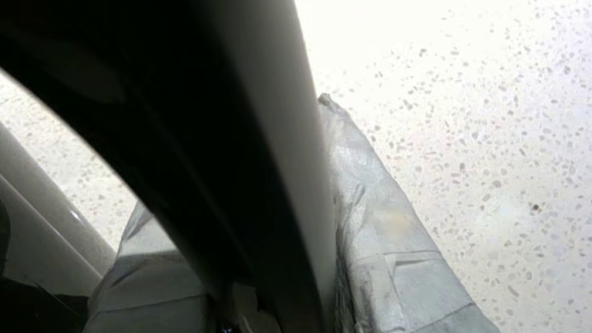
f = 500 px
distance from camera to the spot at (443,235)?

0.275 m

Tell me how far it is between the spot at (574,61) and the spot at (580,12).

0.041 m

Please give distance of the spot at (512,150) from the spot at (391,147).

0.066 m

I'm checking: the spot at (458,198) further than 0.58 m from the camera? Write 1 for yes and 0 for no.

0

How far back from the lens is the spot at (391,147)?

0.300 m

Not the pixel distance, the real one: how far is the spot at (486,156) from the spot at (458,198)?

0.032 m

How far back from the lens is the spot at (512,150)?

0.299 m

